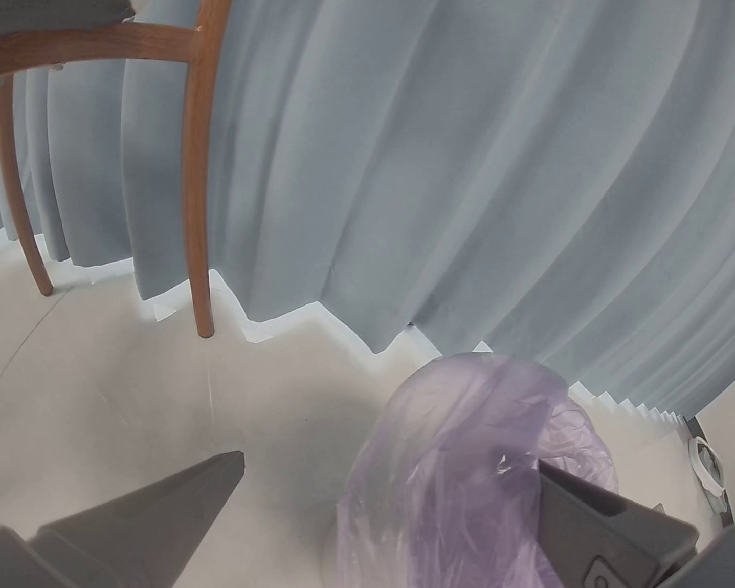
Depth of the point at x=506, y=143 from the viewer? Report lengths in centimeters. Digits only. 25.1
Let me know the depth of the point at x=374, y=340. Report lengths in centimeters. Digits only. 44.5
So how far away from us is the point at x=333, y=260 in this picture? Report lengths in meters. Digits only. 0.451
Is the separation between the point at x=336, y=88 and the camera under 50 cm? yep
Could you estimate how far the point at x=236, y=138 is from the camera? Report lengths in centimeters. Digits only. 31.5
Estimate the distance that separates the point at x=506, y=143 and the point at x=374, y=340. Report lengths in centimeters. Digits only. 34.1
